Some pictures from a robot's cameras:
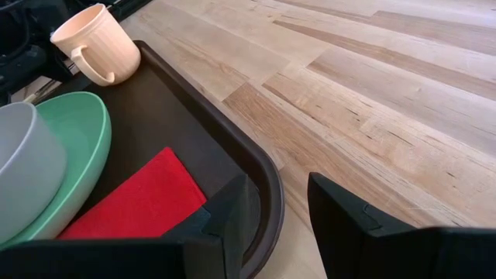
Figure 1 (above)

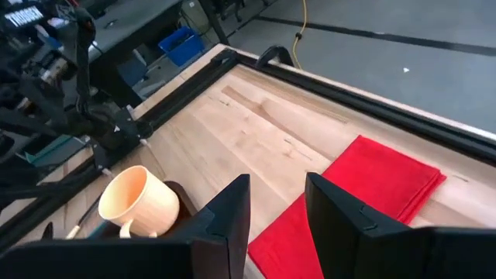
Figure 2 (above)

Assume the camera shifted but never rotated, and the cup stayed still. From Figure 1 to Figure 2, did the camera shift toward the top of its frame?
yes

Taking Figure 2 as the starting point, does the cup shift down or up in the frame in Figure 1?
up

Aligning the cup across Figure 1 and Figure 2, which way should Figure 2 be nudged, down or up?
up

